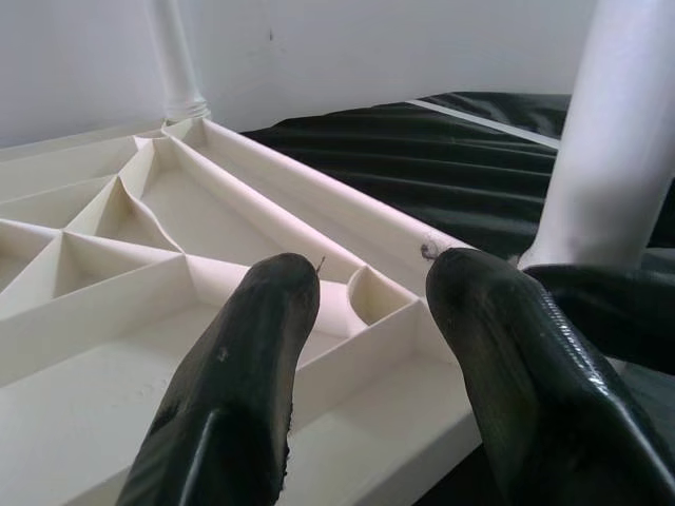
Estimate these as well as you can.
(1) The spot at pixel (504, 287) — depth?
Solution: The camera is 70 millimetres from the spot at pixel (504, 287).
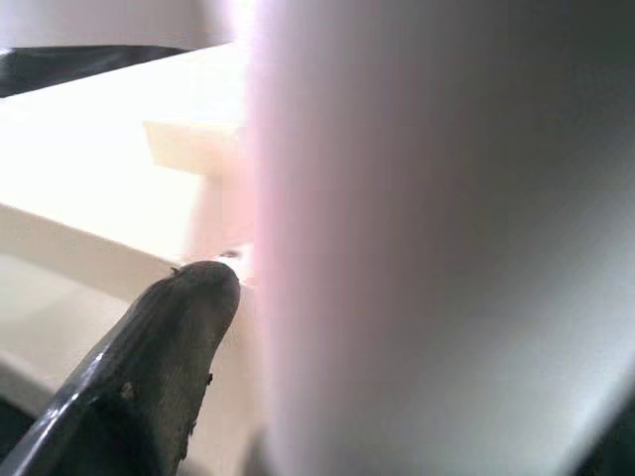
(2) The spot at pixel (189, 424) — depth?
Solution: The camera is 73 millimetres from the spot at pixel (189, 424).
